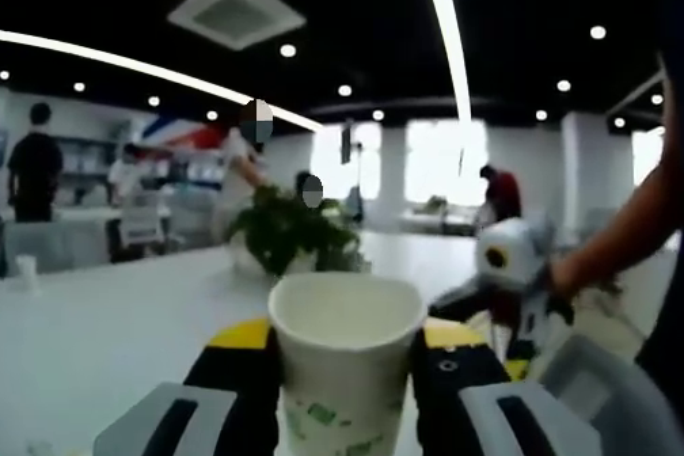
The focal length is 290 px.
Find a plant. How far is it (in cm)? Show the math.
Location: (282, 228)
Opposite edges: (233, 221), (356, 250)
Size in the image = √((356 − 233)² + (250 − 221)²) = 126 px
True size ≈ 42.4 cm
Distance = focal length × true size ÷ size in the image = 290 × 42.4 ÷ 126 = 97.6 cm
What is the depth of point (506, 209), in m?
3.144
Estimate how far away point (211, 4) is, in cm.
186.1
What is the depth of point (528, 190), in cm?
487.1
